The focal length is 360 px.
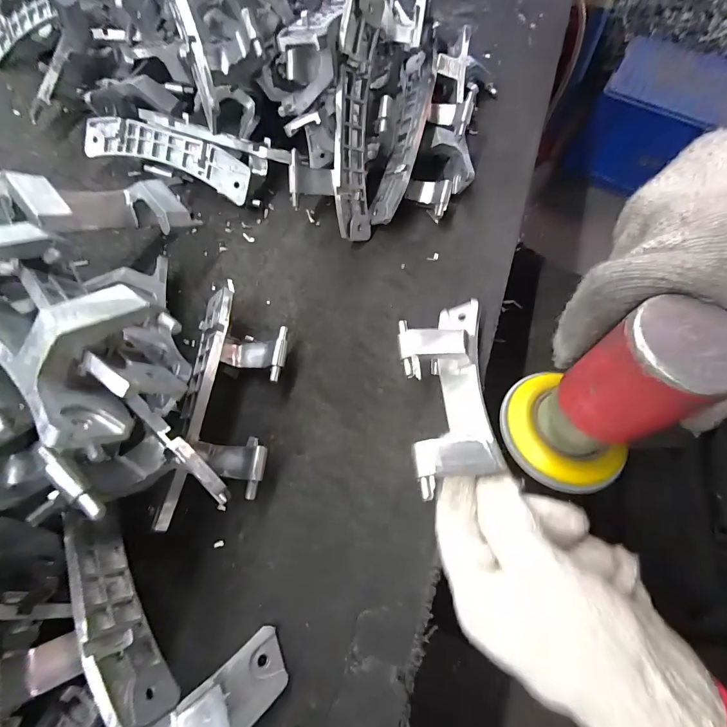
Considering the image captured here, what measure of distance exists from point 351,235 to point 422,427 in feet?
0.524

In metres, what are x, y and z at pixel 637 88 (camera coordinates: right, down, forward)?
(0.941, -0.943, 1.240)

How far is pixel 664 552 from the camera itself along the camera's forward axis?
269 millimetres

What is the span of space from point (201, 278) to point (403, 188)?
17.6 centimetres

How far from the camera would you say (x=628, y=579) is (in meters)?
0.177

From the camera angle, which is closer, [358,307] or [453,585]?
[453,585]

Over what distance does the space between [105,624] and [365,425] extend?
0.160 m

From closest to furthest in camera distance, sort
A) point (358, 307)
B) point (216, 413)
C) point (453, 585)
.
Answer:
point (453, 585) < point (216, 413) < point (358, 307)

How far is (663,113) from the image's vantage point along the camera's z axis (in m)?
1.265

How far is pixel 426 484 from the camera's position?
0.627 feet

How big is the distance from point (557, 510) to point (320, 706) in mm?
161

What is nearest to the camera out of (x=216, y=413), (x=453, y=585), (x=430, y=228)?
(x=453, y=585)

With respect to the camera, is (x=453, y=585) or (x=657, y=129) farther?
(x=657, y=129)

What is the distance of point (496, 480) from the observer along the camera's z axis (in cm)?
19.9

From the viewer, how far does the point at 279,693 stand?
0.180 m

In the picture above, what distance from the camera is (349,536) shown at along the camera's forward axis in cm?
21.5

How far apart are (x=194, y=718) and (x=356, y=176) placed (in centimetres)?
31.7

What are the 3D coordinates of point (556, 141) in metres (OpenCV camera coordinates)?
(0.771, -0.886, 1.446)

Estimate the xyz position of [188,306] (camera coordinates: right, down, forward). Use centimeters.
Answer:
(-13.3, -4.3, 27.5)

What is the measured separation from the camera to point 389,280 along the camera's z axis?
0.943 ft

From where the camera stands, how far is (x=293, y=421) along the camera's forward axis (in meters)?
0.242

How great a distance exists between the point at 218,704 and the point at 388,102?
36.6 cm

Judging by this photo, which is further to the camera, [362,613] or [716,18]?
[716,18]
